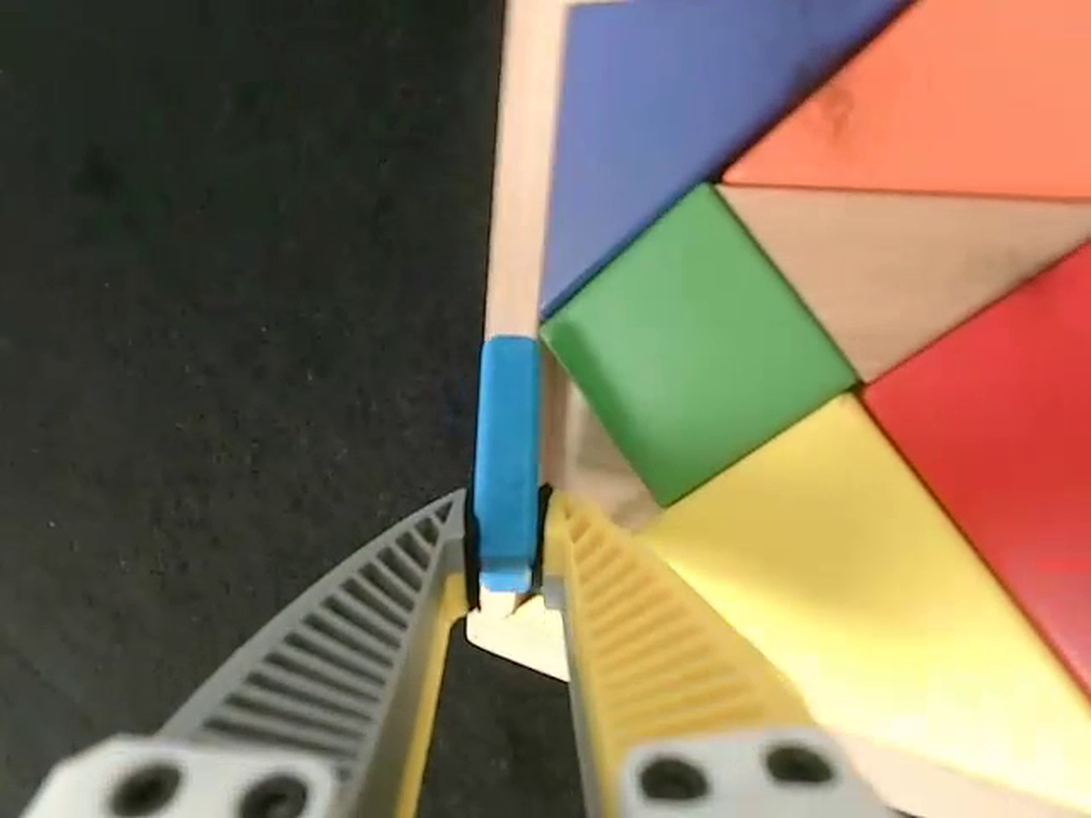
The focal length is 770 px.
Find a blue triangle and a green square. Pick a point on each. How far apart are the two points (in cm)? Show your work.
Blue triangle: pixel (675, 84), depth: about 12.3 cm
Green square: pixel (694, 353), depth: about 12.9 cm
Difference in the image plane: about 4.2 cm
Depth difference = 12.9 - 12.3 = 0.6 cm
Straight-line distance = sqrt(difference in the image plane^2 + depth difference^2) = sqrt(4.2^2 + 0.6^2) = 4.2 cm
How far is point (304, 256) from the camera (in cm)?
17.6
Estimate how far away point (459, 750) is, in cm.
16.6
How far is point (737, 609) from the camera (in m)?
0.128
